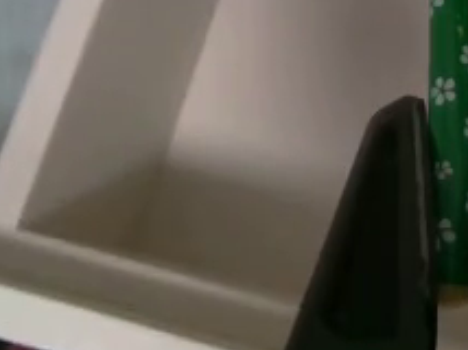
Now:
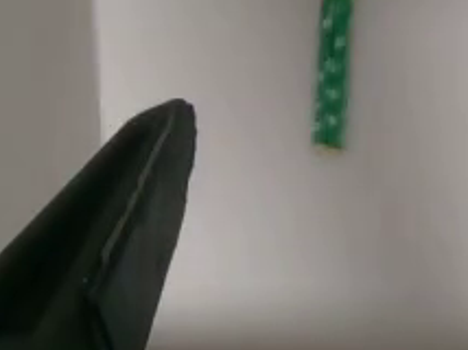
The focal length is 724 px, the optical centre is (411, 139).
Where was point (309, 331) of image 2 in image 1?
[308, 193]
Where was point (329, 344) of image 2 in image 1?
[320, 206]
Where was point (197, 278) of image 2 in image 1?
[241, 132]
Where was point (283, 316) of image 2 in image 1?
[293, 176]
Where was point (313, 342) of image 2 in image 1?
[309, 201]
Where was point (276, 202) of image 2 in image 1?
[314, 98]
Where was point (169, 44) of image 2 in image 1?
out of view
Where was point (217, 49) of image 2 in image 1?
out of view
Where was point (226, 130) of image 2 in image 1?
[296, 39]
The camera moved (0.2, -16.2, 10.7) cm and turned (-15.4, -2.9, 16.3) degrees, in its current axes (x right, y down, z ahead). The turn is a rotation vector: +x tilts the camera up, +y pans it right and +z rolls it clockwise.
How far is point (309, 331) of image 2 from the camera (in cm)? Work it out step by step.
In image 1: (308, 193)
Lens distortion: small
Corrected for the turn = (308, 193) rotated by (15.4, 2.9, -16.3) degrees = (336, 21)
Disparity in y = 21 - 331 = -310 px
Pixels from centre = 21 - 139 = -118 px
Depth = (focal length * move down - pixels from centre * move ahead) / disparity = (724 * (-16.2) - (-118) * 10.7) / (-310) = (-11728.8 - (-1262.6)) / (-310) = -10466.2 / (-310) = 33.8 cm
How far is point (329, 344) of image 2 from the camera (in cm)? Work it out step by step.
In image 1: (320, 206)
Lens distortion: small
Corrected for the turn = (320, 206) rotated by (15.4, 2.9, -16.3) degrees = (351, 31)
Disparity in y = 31 - 344 = -313 px
Pixels from centre = 31 - 139 = -108 px
Depth = (focal length * move down - pixels from centre * move ahead) / disparity = (724 * (-16.2) - (-108) * 10.7) / (-313) = (-11728.8 - (-1155.6)) / (-313) = -10573.2 / (-313) = 33.8 cm
